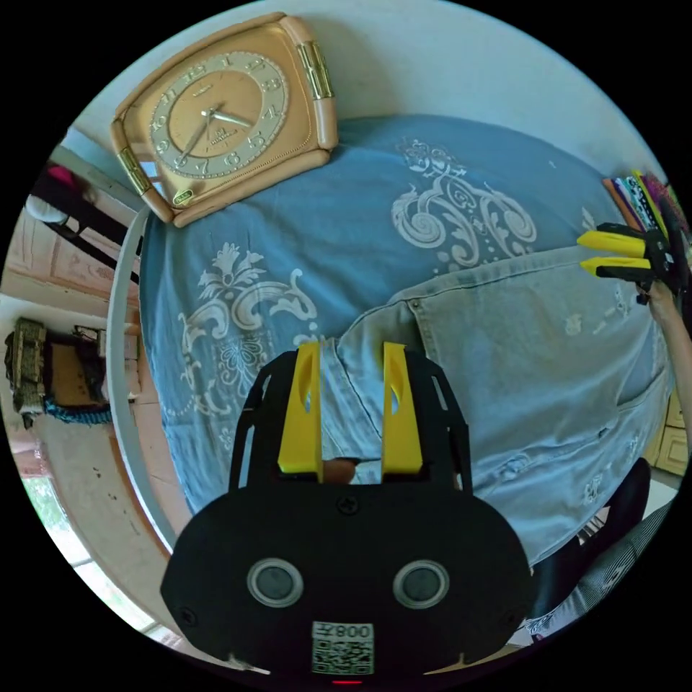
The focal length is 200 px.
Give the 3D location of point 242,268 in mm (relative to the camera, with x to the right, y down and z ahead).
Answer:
(-151, -119, 252)

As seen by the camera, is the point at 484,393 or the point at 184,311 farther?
the point at 184,311

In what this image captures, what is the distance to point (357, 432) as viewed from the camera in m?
0.192

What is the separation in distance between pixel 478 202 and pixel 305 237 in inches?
10.11

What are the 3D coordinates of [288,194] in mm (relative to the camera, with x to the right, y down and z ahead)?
(-92, -242, 250)

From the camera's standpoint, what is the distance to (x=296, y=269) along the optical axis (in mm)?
239

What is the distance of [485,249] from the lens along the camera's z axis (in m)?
0.208

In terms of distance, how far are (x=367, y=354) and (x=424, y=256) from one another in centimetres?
14.4

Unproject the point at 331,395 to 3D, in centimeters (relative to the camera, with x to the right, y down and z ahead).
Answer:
(-1.6, 4.2, 19.6)

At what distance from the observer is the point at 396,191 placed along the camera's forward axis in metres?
0.227

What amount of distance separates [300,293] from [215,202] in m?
0.262

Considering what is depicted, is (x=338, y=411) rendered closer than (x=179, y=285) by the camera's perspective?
Yes

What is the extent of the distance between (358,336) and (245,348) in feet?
0.508

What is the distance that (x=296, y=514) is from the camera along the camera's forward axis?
44 mm

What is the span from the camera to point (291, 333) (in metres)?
0.237

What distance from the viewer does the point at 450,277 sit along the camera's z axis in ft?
0.682

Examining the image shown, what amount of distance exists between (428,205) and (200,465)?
518mm

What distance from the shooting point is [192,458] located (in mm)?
248

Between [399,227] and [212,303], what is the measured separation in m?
0.282

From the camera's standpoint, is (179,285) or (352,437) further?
(179,285)

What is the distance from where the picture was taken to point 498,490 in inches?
7.25
